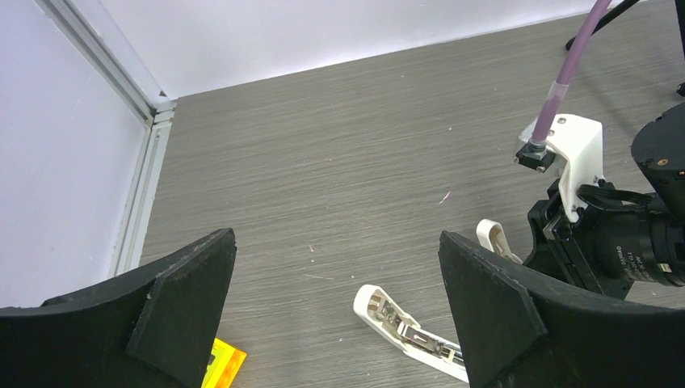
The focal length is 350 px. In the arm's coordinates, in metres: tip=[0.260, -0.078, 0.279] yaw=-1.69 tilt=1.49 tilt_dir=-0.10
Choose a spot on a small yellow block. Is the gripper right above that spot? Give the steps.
Small yellow block: pixel (227, 357)
Spot straight below the gripper: (377, 358)
Offset right in the image ≈ -0.153 m
Offset up in the image ≈ 0.000 m
Image right, in the arm's axes = (cos(yaw), sin(yaw)) = (cos(-1.69), sin(-1.69)) = (-0.119, -0.993)
Image up, in the arm's axes = (-sin(yaw), cos(yaw)) = (0.993, -0.119)
Move = offset right × image right + offset up × image up = -0.153 × (-0.119, -0.993) + 0.000 × (0.993, -0.119) = (0.018, 0.152) m
Target = tip + move = (0.260, -0.078) + (0.018, 0.152) = (0.278, 0.074) m
Length of the move = √(0.018² + 0.152²) = 0.153 m
Lined up (within 0.02 m)? 0.153 ≥ 0.02, so no
